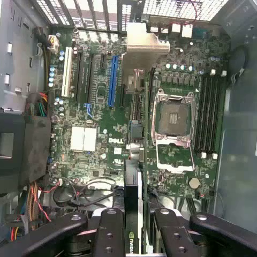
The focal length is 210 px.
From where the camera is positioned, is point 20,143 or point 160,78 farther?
point 160,78

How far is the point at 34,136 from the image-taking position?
0.965ft

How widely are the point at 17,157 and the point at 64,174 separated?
134 mm

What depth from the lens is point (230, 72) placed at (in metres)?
0.380

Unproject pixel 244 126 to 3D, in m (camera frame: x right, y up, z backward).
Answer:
(0.176, 0.003, -0.322)

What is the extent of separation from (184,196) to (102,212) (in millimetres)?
320

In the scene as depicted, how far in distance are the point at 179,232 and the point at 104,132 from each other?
30.4 cm

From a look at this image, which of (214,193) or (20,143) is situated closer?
(20,143)

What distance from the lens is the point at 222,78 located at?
0.383 meters

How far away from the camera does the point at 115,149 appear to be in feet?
1.255

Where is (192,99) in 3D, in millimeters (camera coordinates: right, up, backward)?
(117, 53, -385)

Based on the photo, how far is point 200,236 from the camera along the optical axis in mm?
94

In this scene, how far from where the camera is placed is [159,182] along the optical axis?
0.377 m

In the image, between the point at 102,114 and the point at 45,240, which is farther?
the point at 102,114

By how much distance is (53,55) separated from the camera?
1.230ft

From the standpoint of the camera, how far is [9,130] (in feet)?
0.811

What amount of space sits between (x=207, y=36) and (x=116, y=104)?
205 millimetres
